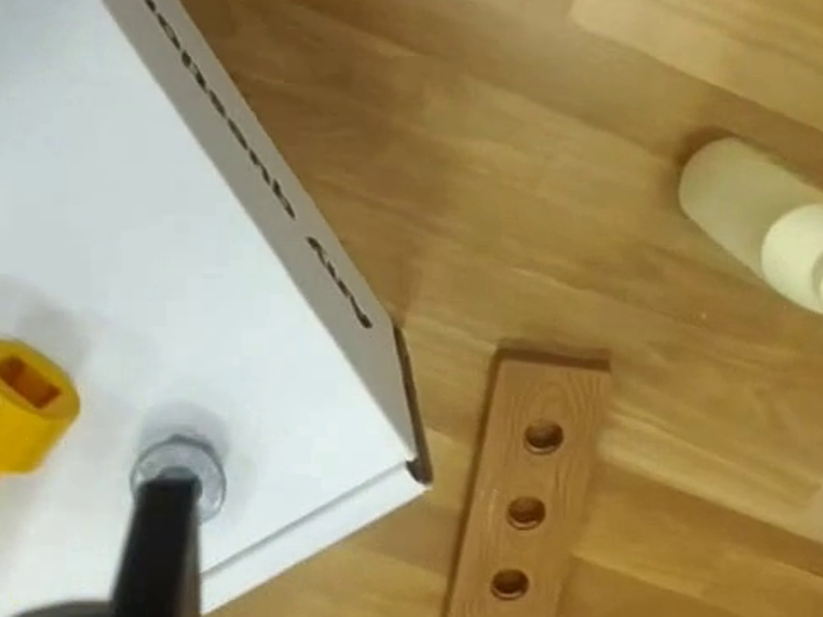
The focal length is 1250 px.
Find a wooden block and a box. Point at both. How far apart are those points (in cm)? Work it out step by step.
Wooden block: at (534, 439), depth ≈ 44.4 cm
Box: at (19, 184), depth ≈ 29.8 cm
Offset across the image ≈ 16.4 cm
Depth offset = 44.4 − 29.8 = 14.6 cm
Straight-line distance = √(offset across the image² + depth offset²) = √(16.4² + 14.6²) = 22.0 cm
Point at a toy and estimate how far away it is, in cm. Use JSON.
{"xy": [12, 405], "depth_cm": 29.0}
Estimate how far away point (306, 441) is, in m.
0.324
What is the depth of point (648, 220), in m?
0.416
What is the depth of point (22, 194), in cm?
29.9
